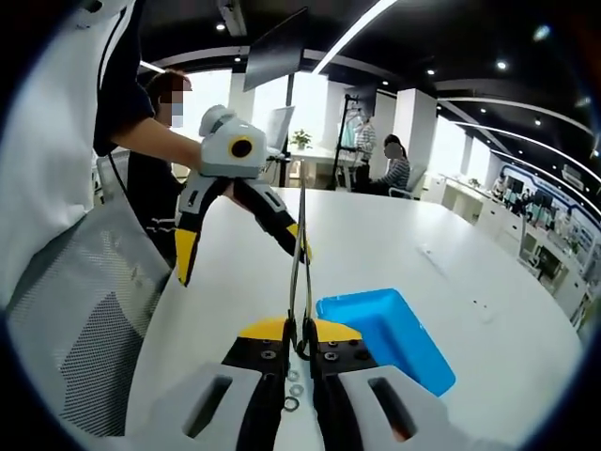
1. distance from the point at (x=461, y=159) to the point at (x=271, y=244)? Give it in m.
6.00 m.
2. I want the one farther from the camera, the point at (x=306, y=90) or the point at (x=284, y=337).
The point at (x=306, y=90).
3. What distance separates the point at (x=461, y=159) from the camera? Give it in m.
3.91 m.
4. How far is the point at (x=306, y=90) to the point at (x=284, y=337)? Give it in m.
4.61 m.
